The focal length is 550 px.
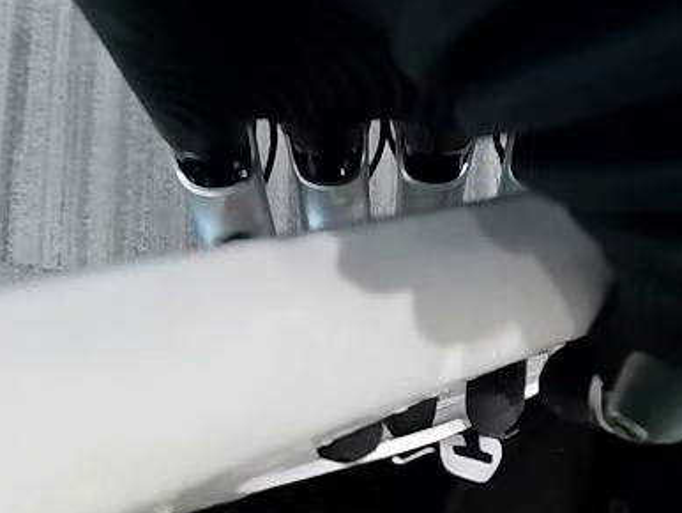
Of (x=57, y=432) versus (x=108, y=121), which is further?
(x=108, y=121)

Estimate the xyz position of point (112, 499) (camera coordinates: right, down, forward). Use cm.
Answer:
(-2.8, 2.9, 6.6)

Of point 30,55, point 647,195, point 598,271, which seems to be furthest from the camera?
point 30,55

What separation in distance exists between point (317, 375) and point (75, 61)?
69.1 centimetres

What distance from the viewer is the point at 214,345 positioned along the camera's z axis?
0.228ft

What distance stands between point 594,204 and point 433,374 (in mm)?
34

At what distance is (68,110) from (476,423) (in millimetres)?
652

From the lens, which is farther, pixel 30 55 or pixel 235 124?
pixel 30 55

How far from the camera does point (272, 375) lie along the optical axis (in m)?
0.072

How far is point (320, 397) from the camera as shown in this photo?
7.6 centimetres

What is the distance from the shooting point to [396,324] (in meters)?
0.078

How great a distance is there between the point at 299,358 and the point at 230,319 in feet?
0.034

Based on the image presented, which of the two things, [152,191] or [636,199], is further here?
[152,191]

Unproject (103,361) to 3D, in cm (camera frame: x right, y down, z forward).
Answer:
(-2.7, 1.2, 6.5)

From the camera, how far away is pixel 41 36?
2.175ft

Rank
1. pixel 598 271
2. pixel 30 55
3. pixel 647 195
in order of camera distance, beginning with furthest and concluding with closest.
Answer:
pixel 30 55 > pixel 598 271 > pixel 647 195

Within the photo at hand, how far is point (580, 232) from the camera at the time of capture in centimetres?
8.0

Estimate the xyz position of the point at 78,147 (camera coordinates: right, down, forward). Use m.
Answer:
(-0.278, -0.110, 0.652)

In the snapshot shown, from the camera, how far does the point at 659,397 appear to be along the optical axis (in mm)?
84

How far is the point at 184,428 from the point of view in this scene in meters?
0.068

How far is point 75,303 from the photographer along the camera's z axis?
6.9cm

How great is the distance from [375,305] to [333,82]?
0.030 metres
